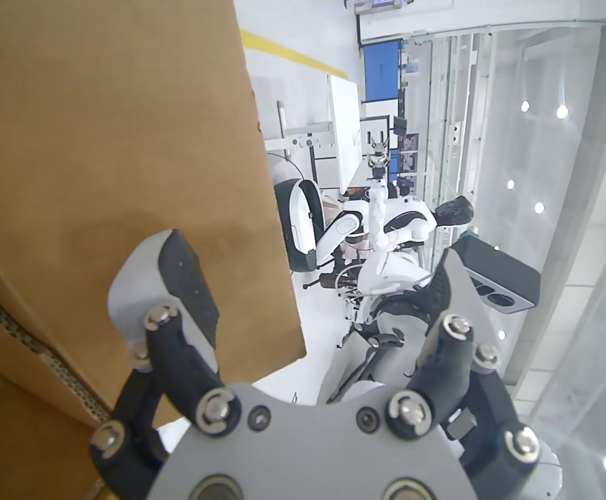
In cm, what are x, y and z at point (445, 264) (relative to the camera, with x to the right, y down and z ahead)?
(6.0, 0.6, 10.7)

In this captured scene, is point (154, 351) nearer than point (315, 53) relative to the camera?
Yes

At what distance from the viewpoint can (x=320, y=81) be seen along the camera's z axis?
3.005m

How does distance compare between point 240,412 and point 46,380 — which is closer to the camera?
point 240,412

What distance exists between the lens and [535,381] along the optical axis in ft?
18.598

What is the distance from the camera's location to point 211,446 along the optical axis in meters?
0.057

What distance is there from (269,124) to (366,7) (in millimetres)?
4598

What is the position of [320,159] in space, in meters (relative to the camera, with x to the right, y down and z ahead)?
(0.201, -1.045, 2.914)

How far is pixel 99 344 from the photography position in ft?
0.429

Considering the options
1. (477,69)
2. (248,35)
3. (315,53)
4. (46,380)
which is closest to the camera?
(46,380)

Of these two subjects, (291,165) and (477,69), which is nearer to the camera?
(291,165)

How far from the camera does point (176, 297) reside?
8.6cm

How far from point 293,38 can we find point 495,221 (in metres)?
6.259

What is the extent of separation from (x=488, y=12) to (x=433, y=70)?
166.0 centimetres

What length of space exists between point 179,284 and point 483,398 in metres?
0.102

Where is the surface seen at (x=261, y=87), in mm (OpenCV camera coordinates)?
(-310, -1210, 1842)

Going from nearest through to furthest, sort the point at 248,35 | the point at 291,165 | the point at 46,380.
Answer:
the point at 46,380, the point at 248,35, the point at 291,165

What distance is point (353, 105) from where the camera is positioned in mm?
1674

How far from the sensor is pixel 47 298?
0.369ft

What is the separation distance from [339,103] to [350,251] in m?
1.519

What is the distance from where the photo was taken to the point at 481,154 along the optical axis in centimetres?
533.9

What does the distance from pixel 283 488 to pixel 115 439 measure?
0.161ft

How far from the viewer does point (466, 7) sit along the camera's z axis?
3.712 meters
